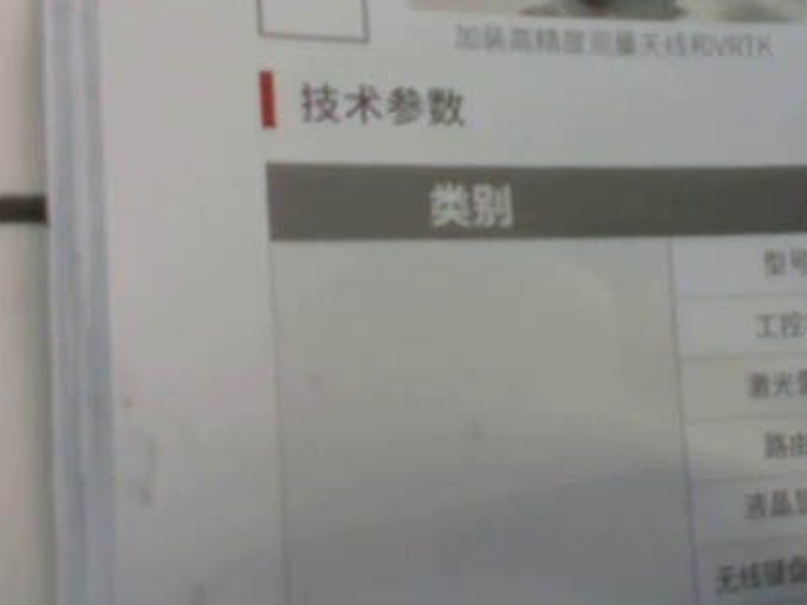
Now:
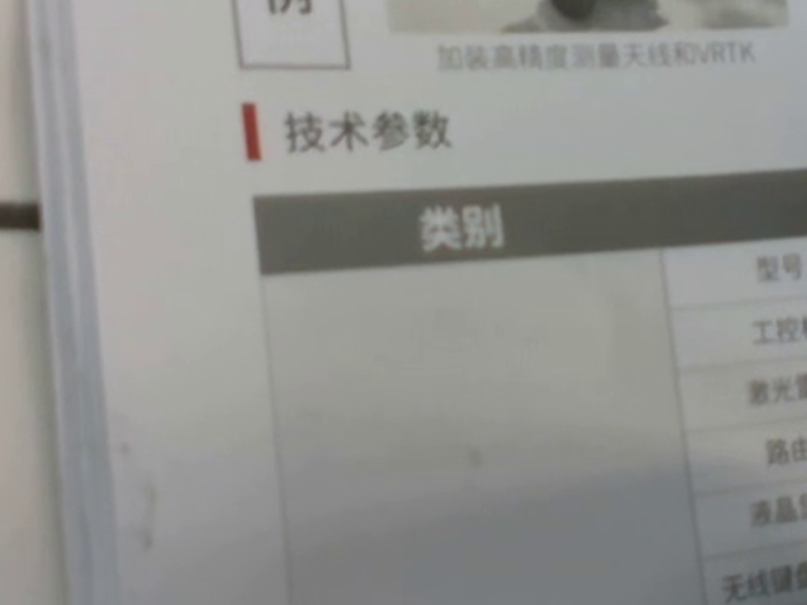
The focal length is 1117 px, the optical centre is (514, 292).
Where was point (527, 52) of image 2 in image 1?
[545, 36]
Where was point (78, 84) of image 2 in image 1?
[100, 44]
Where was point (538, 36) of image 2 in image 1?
[556, 20]
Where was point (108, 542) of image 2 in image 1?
[107, 496]
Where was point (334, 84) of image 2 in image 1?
[352, 57]
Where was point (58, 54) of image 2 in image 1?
[82, 14]
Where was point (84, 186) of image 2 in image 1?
[101, 145]
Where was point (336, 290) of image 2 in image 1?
[344, 260]
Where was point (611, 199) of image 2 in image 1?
[621, 185]
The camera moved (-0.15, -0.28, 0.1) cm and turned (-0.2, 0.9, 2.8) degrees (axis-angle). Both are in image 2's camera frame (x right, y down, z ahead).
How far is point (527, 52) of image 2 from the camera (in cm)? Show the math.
Match in image 1: (545, 36)
Lens distortion: small
With the camera's turn undone = (545, 36) rotated by (0.2, -0.9, -2.8) degrees = (515, 31)
Shift in y = 31 - 52 = -21 px
Pixels from centre = 31 - 292 = -261 px
Depth = (focal length * move down - pixels from centre * move ahead) / shift = (1117 * (-0.28) - (-261) * 0.1) / (-21) = (-312.76 - (-26.1)) / (-21) = -286.66 / (-21) = 13.7 cm
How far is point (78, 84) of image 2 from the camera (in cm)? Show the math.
Match in image 1: (100, 44)
Lens distortion: small
With the camera's turn undone = (100, 44) rotated by (0.2, -0.9, -2.8) degrees = (68, 59)
Shift in y = 59 - 84 = -25 px
Pixels from centre = 59 - 292 = -233 px
Depth = (focal length * move down - pixels from centre * move ahead) / shift = (1117 * (-0.28) - (-233) * 0.1) / (-25) = (-312.76 - (-23.3)) / (-25) = -289.46 / (-25) = 11.6 cm
